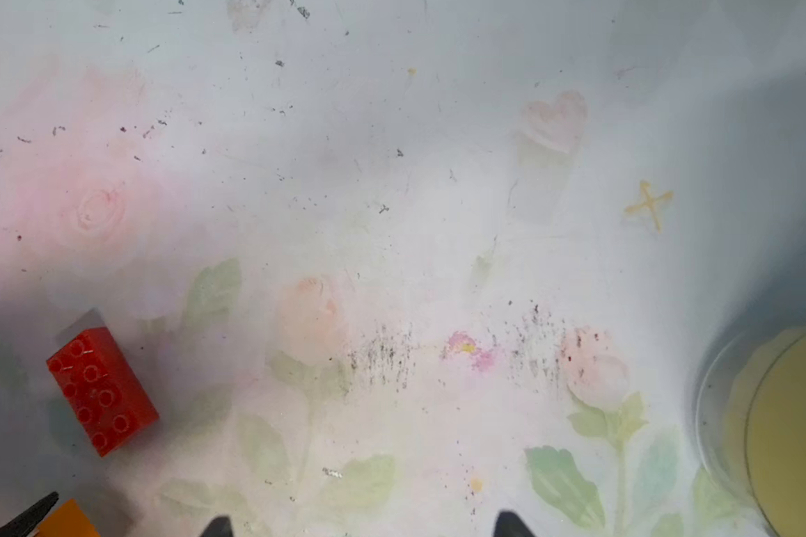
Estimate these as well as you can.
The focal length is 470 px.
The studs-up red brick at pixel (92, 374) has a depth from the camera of 275 mm.
